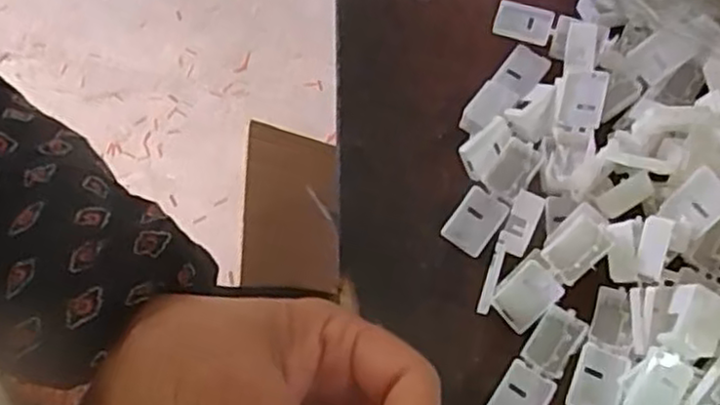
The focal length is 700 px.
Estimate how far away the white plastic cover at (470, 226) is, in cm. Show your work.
Opposite edges: (494, 195), (456, 249)
Real size ≈ 2.9 cm
Size in the image = √((494 - 456)² + (249 - 195)²) = 66 px
Depth = focal length × real size / size in the image = 700 × 2.9 / 66 = 30.8 cm
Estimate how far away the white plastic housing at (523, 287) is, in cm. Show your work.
Opposite edges: (501, 319), (552, 268)
Real size ≈ 3.0 cm
Size in the image = √((552 - 501)² + (319 - 268)²) = 72 px
Depth = focal length × real size / size in the image = 700 × 3.0 / 72 = 29.2 cm
